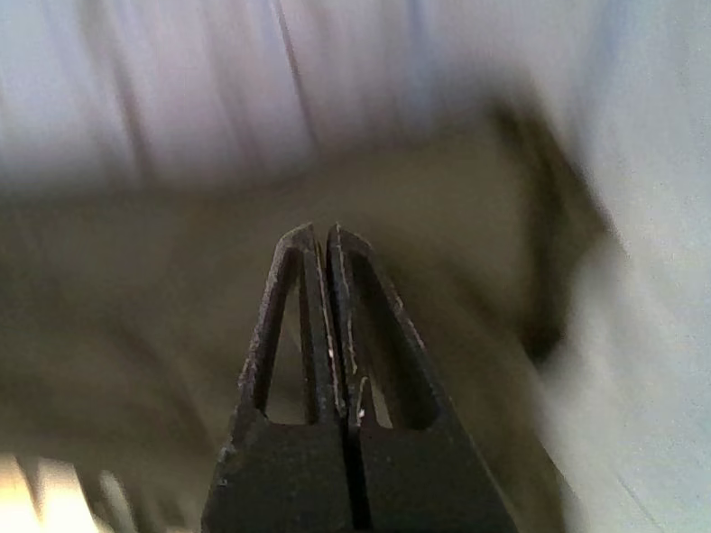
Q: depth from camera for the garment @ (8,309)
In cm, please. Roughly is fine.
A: I'd estimate 29 centimeters.
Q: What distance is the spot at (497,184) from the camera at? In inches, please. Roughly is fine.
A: 10 inches, roughly.
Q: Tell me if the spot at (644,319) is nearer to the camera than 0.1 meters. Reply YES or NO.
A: NO
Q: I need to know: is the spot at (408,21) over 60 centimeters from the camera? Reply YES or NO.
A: NO
